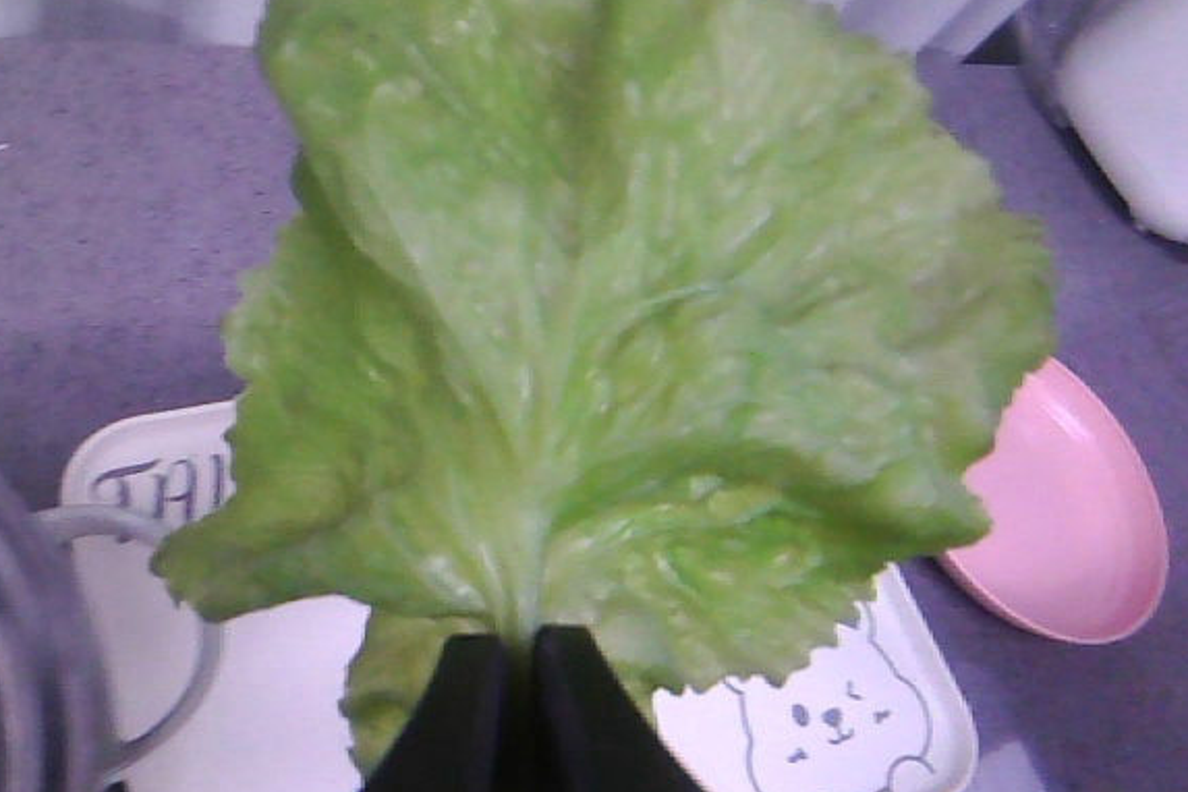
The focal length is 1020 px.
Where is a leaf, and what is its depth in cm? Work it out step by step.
Position in the image: (639, 299)
Edge pixels: (245, 383), (1021, 383)
Apparent span = 1021 - 245 = 776 px
Physical span ≈ 10.0 cm
Distance = focal length * physical span / apparent span = 1020 * 10.0 / 776 = 13.1 cm
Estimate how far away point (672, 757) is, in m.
0.088
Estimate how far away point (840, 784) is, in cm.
47.5
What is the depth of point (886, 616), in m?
0.526
